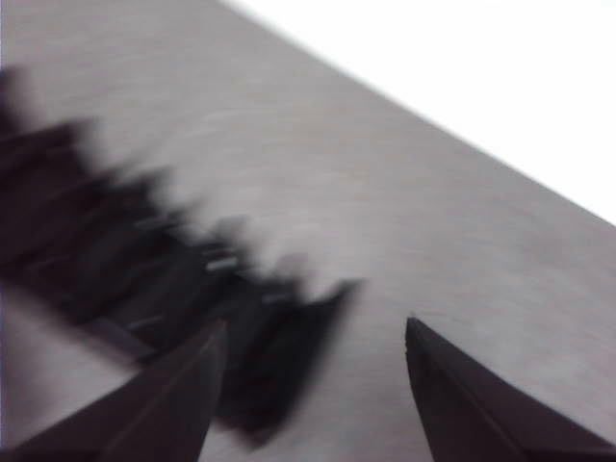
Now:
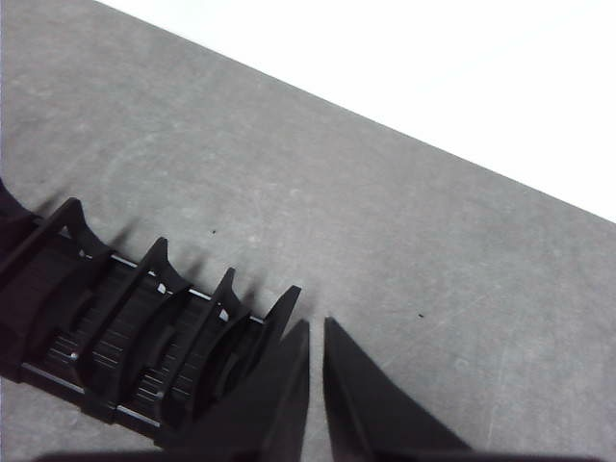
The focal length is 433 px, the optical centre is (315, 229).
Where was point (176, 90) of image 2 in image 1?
[245, 71]
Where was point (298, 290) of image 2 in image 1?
[356, 280]
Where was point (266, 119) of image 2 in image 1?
[327, 109]
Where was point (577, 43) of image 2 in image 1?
out of view
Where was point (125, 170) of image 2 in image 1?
[194, 144]
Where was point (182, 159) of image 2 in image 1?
[247, 139]
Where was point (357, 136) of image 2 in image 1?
[413, 136]
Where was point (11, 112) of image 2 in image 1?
[92, 74]
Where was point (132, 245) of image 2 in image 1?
[197, 217]
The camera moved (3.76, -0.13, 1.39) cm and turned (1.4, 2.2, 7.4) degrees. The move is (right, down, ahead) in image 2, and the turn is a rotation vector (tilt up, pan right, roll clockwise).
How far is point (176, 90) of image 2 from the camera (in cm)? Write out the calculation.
Match in image 1: (245, 71)
Lens distortion: small
Without the rotation = (245, 71) rotated by (-1.4, -2.2, -7.4) degrees = (209, 93)
Shift in x = 209 − 176 = 33 px
Pixels from centre = 209 − 315 = -106 px
Depth = (focal length × move right − pixels from centre × move ahead) ÷ shift = (433 × 3.76 − (-106) × 1.39) ÷ 33 = (1628.08 − (-147.34)) ÷ 33 = 1775.42 ÷ 33 = 53.8 cm
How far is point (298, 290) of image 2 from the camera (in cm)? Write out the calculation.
Match in image 1: (356, 280)
Lens distortion: small
Without the rotation = (356, 280) rotated by (-1.4, -2.2, -7.4) degrees = (346, 286)
Shift in x = 346 − 298 = 48 px
Pixels from centre = 346 − 315 = 31 px
Depth = (focal length × move right − pixels from centre × move ahead) ÷ shift = (433 × 3.76 − 31 × 1.39) ÷ 48 = (1628.08 − 43.09) ÷ 48 = 1584.99 ÷ 48 = 33.0 cm
